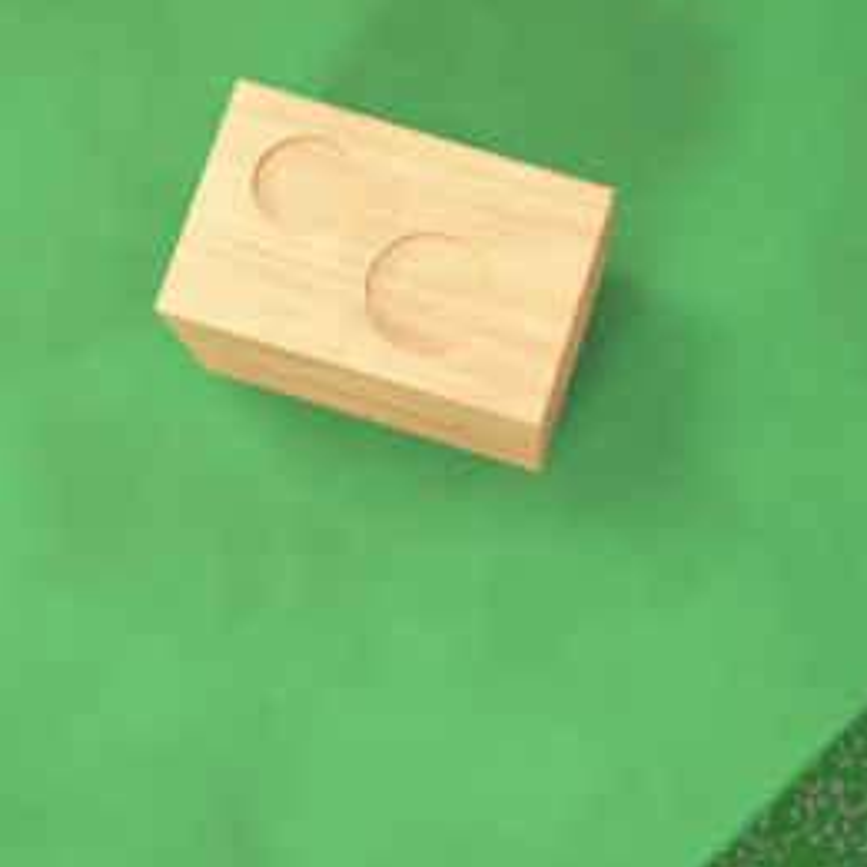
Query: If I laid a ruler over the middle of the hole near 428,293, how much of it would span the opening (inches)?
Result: 1.2 inches
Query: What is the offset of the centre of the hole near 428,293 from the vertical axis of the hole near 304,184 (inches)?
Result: 1.7 inches
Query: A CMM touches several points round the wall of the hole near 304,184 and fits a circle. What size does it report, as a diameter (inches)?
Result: 1.0 inches
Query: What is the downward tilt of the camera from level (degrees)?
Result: 79°
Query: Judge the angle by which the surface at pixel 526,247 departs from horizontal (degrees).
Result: 0°
